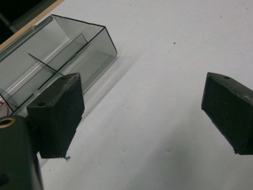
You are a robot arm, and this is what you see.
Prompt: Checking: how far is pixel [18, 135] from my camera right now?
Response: approximately 2.5 inches

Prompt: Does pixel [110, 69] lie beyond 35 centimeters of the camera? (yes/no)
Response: no

